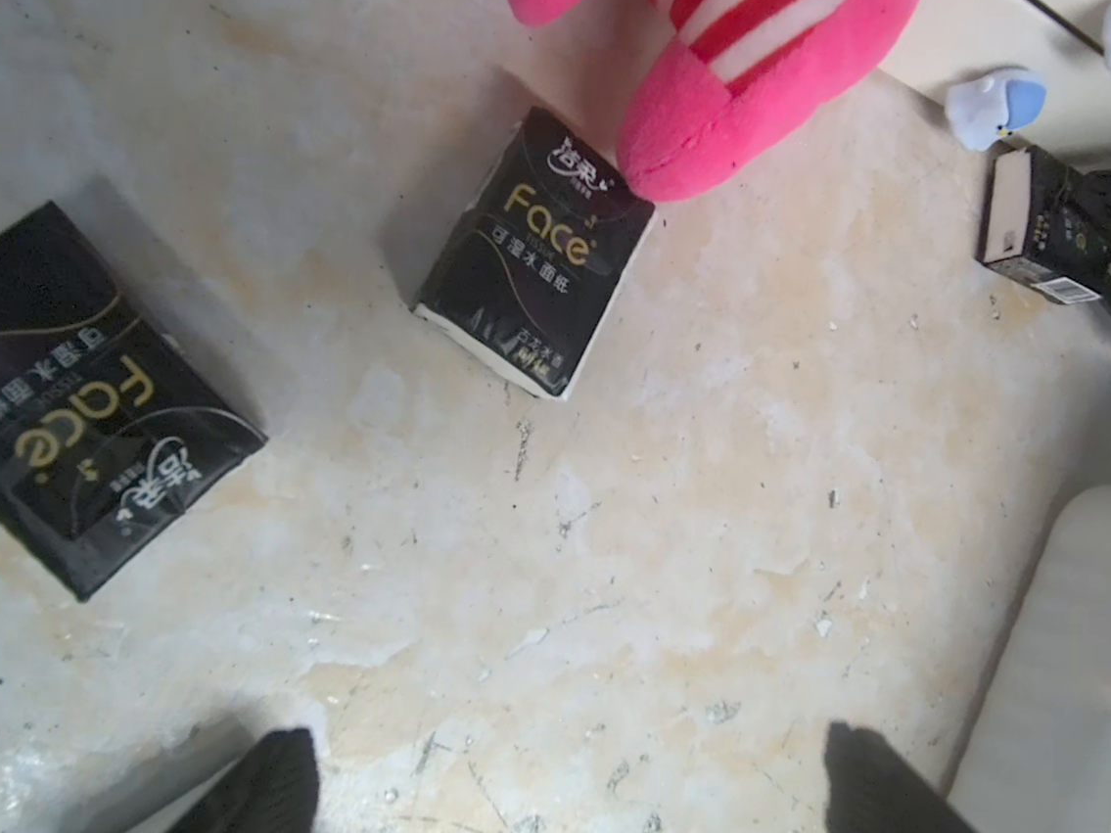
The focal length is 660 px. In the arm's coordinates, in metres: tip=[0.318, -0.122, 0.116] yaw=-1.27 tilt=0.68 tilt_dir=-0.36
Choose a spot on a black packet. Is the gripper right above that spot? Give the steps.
Black packet: at (16, 368)
Where the gripper would land: (424, 597)
Offset right in the image ≈ -0.087 m
Offset up in the image ≈ 0.057 m
Image right, in the arm's axes = (cos(yaw), sin(yaw)) = (cos(-1.27), sin(-1.27)) = (0.296, -0.955)
Image up, in the arm's axes = (-sin(yaw), cos(yaw)) = (0.955, 0.296)
Move = offset right × image right + offset up × image up = -0.087 × (0.296, -0.955) + 0.057 × (0.955, 0.296) = (0.029, 0.100) m
New position = tip + move = (0.318, -0.122) + (0.029, 0.100) = (0.347, -0.022) m
Distance to move = √(0.029² + 0.100²) = 0.104 m
Lined up (within 0.02 m)? 0.104 ≥ 0.02, so no
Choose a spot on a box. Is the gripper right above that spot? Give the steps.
Box: at (1046, 250)
Where the gripper would land: (424, 597)
Offset right in the image ≈ 0.249 m
Offset up in the image ≈ 0.115 m
Image right, in the arm's axes = (cos(yaw), sin(yaw)) = (cos(-1.27), sin(-1.27)) = (0.296, -0.955)
Image up, in the arm's axes = (-sin(yaw), cos(yaw)) = (0.955, 0.296)
Move = offset right × image right + offset up × image up = 0.249 × (0.296, -0.955) + 0.115 × (0.955, 0.296) = (0.184, -0.204) m
New position = tip + move = (0.318, -0.122) + (0.184, -0.204) = (0.502, -0.326) m
Distance to move = √(0.184² + (-0.204)²) = 0.275 m
Lined up (within 0.02 m)? 0.275 ≥ 0.02, so no
